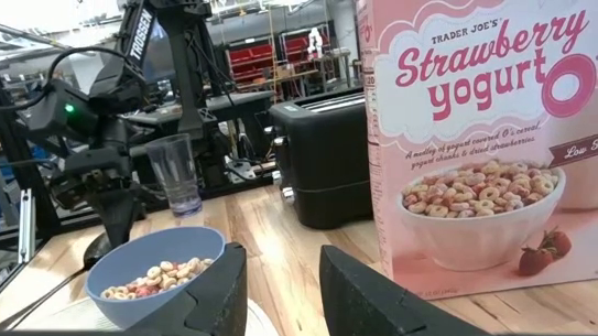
<question>Which vertical line of a 3x3 composition grid lies closer to the bowl at pixel (469, 244): left or right?
A) right
B) left</question>
<answer>A) right</answer>
<question>Turning the picture 90 degrees anticlockwise into portrait, which half would hold the bowl at pixel (469, 244), the top or bottom?
A) top
B) bottom</question>
<answer>A) top</answer>
<question>If this photo were rotated a quarter turn clockwise, which part would the small red fruit at pixel (537, 258) end up in, bottom or top?
A) top
B) bottom</question>
<answer>B) bottom</answer>
